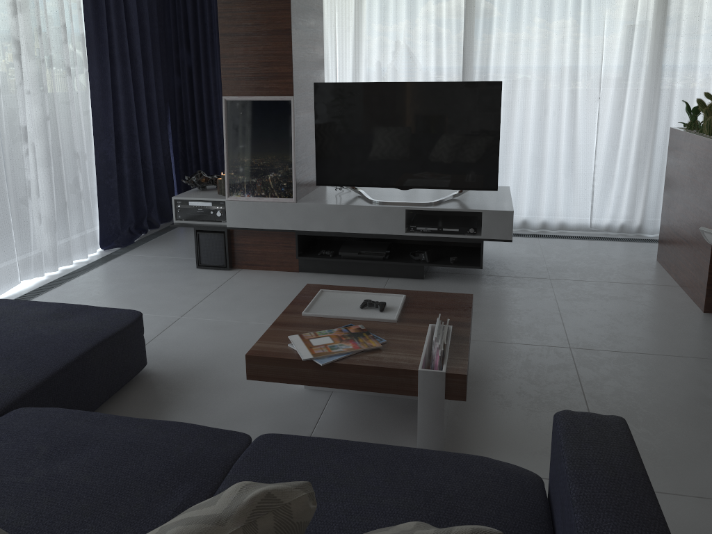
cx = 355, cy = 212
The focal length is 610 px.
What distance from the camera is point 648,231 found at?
512 cm

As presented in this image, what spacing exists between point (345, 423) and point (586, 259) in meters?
2.75

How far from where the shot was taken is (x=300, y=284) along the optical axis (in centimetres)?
403

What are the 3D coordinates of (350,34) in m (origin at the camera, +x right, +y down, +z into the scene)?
(-0.05, -1.55, 5.37)

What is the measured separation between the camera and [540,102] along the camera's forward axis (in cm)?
507

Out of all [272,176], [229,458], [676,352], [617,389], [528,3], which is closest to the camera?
[229,458]

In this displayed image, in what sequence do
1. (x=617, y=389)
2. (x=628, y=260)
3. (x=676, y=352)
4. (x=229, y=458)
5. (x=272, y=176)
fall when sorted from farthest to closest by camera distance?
(x=628, y=260), (x=272, y=176), (x=676, y=352), (x=617, y=389), (x=229, y=458)

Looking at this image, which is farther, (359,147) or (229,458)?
(359,147)

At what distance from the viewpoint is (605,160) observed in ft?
16.7

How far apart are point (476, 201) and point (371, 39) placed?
199cm

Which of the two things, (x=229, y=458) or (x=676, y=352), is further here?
(x=676, y=352)

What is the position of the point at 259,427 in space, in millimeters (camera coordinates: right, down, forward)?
(-378, 838, 2393)

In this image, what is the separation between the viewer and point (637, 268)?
4.28 m

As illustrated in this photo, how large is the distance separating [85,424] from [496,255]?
3350 millimetres

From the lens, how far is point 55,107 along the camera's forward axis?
4235 mm

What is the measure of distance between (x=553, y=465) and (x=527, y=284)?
100 inches

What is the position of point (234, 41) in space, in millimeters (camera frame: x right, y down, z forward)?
(-792, -1116, 4011)

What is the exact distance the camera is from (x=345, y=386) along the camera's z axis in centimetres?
219

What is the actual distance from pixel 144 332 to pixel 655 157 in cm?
412

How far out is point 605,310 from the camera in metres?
3.54

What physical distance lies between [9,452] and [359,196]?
9.49 ft

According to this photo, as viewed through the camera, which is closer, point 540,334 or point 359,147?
point 540,334

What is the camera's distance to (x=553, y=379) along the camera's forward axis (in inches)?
108
